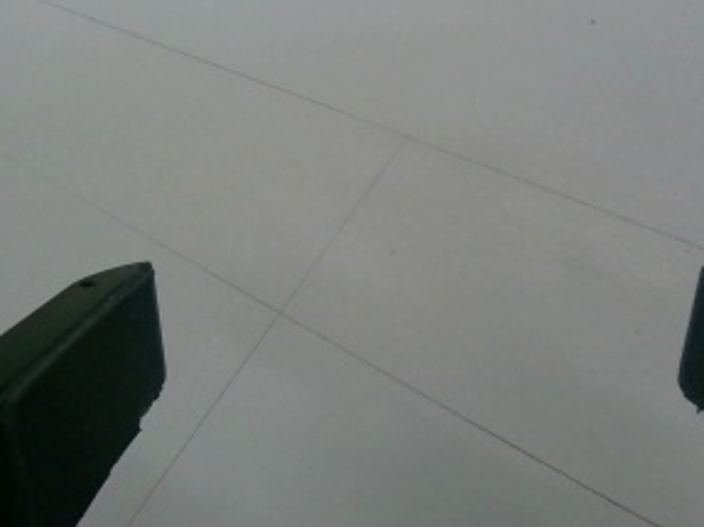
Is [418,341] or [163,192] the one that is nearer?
[418,341]

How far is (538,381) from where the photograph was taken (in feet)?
0.561

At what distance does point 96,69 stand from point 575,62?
23.9 cm

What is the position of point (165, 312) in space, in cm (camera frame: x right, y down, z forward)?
(-7.1, 1.9, 20.6)

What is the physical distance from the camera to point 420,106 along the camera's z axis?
0.234 m

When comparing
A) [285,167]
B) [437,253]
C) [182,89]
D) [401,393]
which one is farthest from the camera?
[182,89]

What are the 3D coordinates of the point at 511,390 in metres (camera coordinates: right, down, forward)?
(0.052, 0.041, 0.171)

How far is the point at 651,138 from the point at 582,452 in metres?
0.127

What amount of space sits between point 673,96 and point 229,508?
0.229 meters

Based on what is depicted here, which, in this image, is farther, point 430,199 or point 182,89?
point 182,89

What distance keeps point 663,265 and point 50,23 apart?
33.9cm

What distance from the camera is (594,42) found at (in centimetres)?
23.4

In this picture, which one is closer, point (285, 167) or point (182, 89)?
point (285, 167)

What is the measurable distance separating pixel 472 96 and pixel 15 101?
0.764ft

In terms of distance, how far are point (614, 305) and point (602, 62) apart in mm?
117

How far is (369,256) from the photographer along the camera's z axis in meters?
0.203

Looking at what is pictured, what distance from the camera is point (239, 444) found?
178 millimetres

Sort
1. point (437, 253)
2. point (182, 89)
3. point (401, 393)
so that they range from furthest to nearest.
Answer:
point (182, 89) > point (437, 253) > point (401, 393)

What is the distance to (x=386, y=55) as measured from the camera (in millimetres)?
252

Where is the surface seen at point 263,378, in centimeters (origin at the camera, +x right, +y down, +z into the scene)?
(-3.0, 4.0, 18.7)

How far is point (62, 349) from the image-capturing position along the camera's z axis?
6.8 cm

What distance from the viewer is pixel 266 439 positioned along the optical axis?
177 mm

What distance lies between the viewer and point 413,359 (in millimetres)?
181
